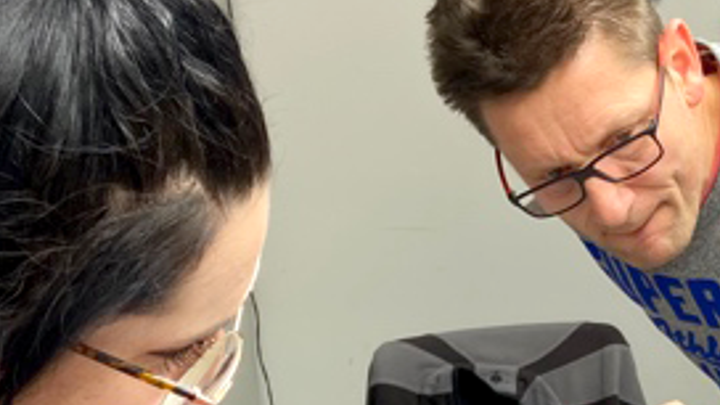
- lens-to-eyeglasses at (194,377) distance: 112cm
